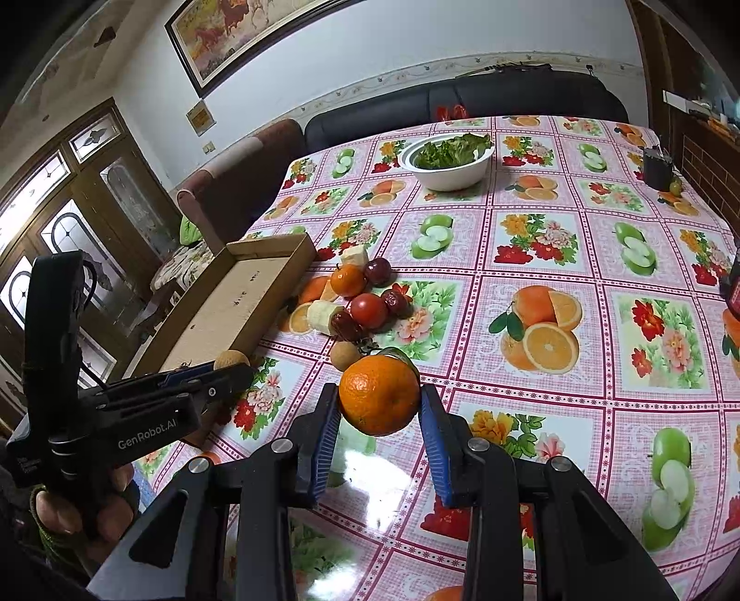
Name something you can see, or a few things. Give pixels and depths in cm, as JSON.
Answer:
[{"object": "orange", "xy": [379, 395], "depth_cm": 10.6}]

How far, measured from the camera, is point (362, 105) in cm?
131.6

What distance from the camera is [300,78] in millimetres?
1349

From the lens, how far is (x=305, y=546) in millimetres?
149

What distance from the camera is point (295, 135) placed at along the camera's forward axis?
1.594 metres

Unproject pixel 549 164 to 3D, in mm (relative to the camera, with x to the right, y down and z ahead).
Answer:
(282, -253, 355)

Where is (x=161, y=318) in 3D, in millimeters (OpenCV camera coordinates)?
(-1399, -2, 1461)

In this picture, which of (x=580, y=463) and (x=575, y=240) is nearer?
(x=580, y=463)

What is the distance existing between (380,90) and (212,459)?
1.903m

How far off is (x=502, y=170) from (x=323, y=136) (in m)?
1.471

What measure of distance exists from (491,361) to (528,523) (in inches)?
4.86

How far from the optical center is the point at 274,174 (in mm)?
1523

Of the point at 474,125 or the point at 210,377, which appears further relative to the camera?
the point at 474,125

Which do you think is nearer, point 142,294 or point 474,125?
point 474,125

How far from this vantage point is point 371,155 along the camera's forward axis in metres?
0.521

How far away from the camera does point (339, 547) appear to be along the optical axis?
14.5cm

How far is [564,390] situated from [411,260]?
21.2 cm

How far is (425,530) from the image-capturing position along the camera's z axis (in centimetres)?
14.0
